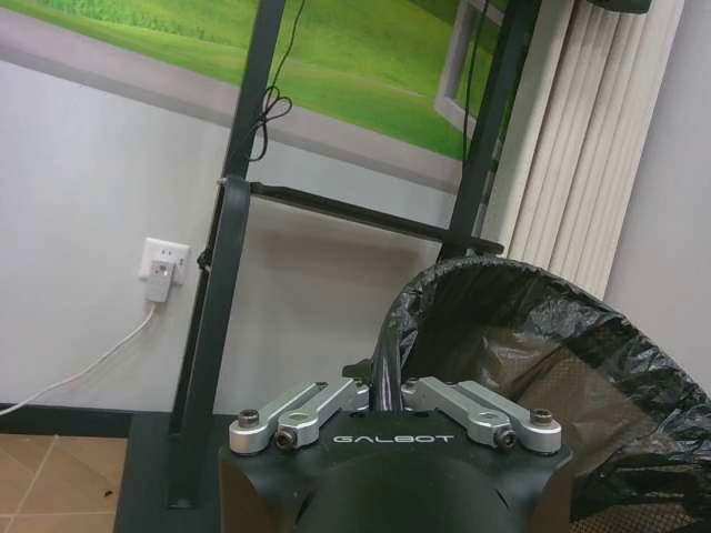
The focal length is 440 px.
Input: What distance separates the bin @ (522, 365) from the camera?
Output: 29.1 centimeters.
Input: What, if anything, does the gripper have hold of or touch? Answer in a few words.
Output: A dark, upright, tube-like object
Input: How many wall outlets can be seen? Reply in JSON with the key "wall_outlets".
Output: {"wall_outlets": 1}
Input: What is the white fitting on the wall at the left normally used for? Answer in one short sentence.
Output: It is used to supply electricity to devices that are plugged into it.
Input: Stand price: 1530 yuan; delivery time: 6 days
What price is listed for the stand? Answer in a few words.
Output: 1530 yuan
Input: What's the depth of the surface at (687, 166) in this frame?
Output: 105.4 centimeters.
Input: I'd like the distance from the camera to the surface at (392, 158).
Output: 104.5 centimeters.
